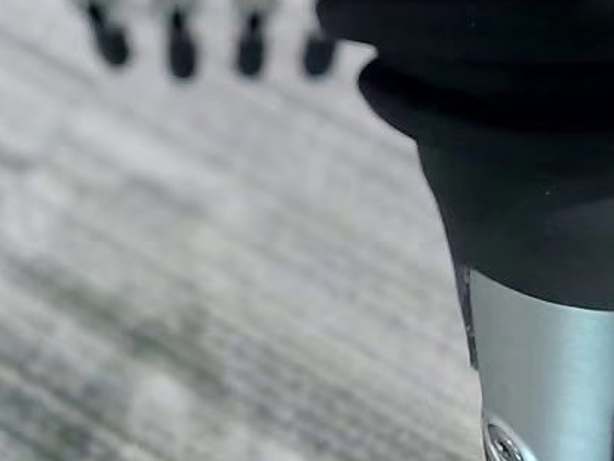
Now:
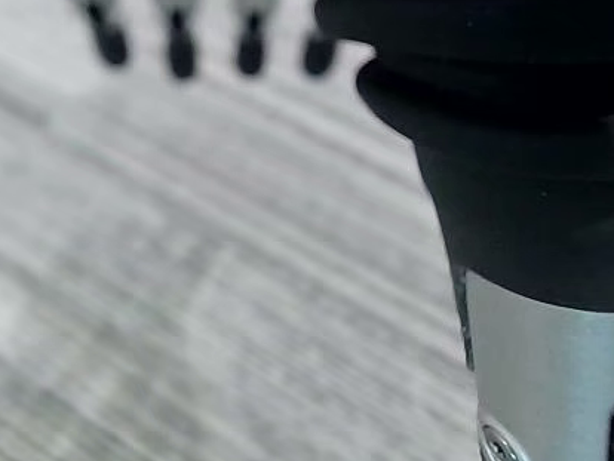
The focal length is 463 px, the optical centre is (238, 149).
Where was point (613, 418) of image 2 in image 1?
on the gripper
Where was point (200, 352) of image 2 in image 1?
[297, 182]
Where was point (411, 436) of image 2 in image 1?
hidden
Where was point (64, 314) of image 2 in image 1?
[196, 156]
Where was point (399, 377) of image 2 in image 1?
hidden
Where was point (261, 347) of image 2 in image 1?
[341, 180]
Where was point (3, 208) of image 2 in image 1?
[136, 81]
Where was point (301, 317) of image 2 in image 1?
[370, 161]
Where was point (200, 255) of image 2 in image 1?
[289, 117]
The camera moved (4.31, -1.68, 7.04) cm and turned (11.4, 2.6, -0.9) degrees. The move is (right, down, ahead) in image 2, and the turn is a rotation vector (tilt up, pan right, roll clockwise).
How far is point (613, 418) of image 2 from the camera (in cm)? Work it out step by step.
In image 1: it moves with the camera, so can't triangulate
Depth by eye ~ 8.1 cm
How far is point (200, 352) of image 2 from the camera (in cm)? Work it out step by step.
In image 1: (297, 182)
Lens distortion: small
Without the rotation = (297, 182) rotated by (-11.4, -2.6, 0.9) degrees = (276, 278)
Parallax in x = 276 - 200 = 76 px
Pixels from centre = 276 - 238 = 38 px
Depth = (focal length * move right - pixels from centre * move ahead) / parallax = (463 * 4.31 - 38 * 7.04) / 76 = (1995.53 - 267.52) / 76 = 1728.01 / 76 = 22.7 cm
